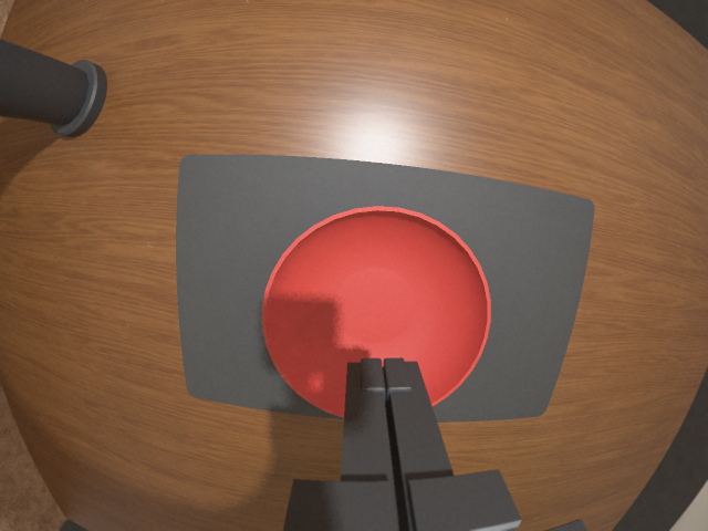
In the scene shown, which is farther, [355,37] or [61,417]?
[61,417]

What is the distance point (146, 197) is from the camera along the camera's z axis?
0.28m

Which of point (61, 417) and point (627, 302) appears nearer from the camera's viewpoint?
point (627, 302)

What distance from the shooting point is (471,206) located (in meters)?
0.28

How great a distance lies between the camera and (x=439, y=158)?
273mm

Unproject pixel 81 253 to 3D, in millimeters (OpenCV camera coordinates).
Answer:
(-313, -13, 288)

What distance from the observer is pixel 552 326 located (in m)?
0.30

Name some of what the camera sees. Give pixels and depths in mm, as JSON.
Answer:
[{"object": "bowl", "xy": [375, 303], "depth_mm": 292}]

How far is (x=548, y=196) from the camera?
0.28 meters

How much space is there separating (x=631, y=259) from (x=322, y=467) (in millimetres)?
439

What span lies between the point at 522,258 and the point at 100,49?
1.704 ft

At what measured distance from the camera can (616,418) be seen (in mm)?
335

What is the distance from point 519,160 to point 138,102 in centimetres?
38.2

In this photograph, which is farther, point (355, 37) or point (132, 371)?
point (132, 371)

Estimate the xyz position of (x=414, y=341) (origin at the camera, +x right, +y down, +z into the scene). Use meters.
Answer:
(0.056, 0.070, 0.298)

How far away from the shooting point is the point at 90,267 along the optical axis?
0.953 feet

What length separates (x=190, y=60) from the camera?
0.25 m

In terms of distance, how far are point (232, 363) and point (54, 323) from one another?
27.5cm
